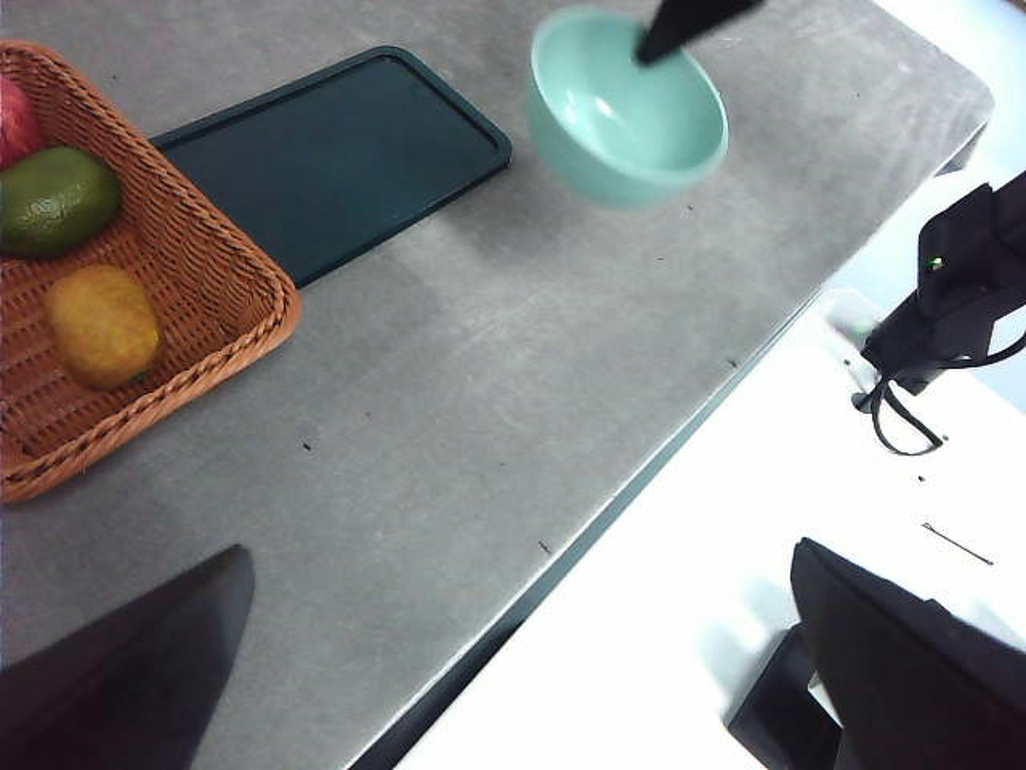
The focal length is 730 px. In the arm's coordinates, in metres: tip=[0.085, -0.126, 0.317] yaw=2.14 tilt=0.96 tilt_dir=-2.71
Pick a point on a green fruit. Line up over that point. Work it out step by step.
Green fruit: pixel (56, 199)
Where the gripper would land: below the image
Gap right in the image ≈ -0.236 m
Gap up in the image ≈ 0.286 m
Image right, in the arm's axes = (cos(yaw), sin(yaw)) = (cos(2.14), sin(2.14)) = (-0.539, 0.842)
Image up, in the arm's axes = (-sin(yaw), cos(yaw)) = (-0.842, -0.539)
Move = gap right × image right + gap up × image up = -0.236 × (-0.539, 0.842) + 0.286 × (-0.842, -0.539) = (-0.114, -0.353) m
Target = tip + move = (0.085, -0.126) + (-0.114, -0.353) = (-0.029, -0.479) m
Length of the move = √((-0.114)² + (-0.353)²) = 0.371 m
Lined up before the move (within 0.02 m)? 0.371 ≥ 0.02, so no
